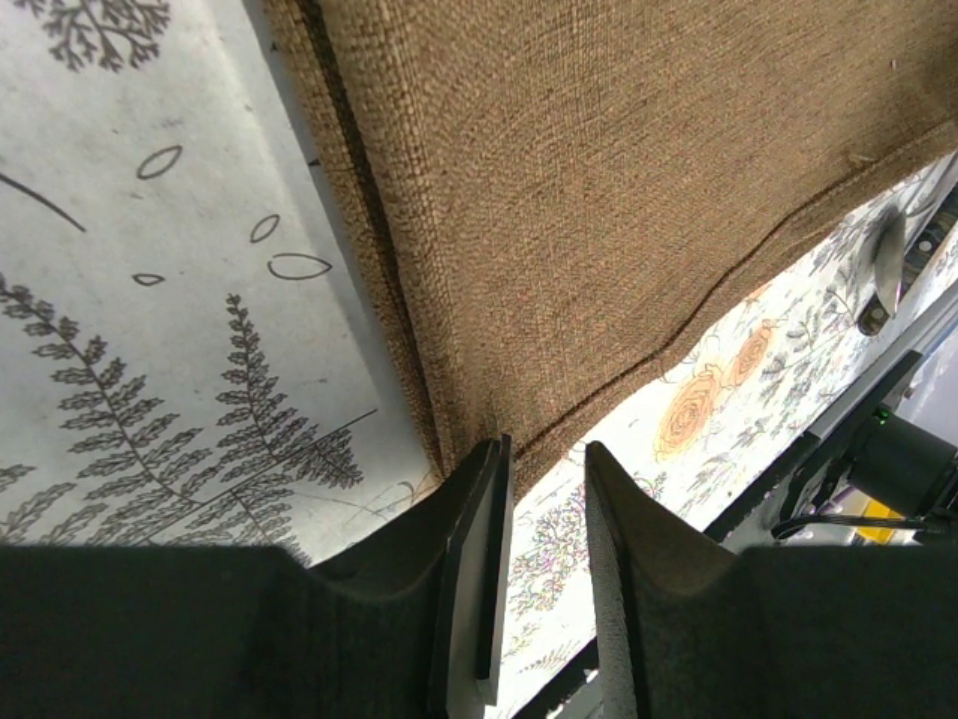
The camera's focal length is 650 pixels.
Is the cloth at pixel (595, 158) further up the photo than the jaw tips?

yes

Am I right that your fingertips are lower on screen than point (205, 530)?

no

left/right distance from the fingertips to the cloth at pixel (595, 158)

right: 1 cm

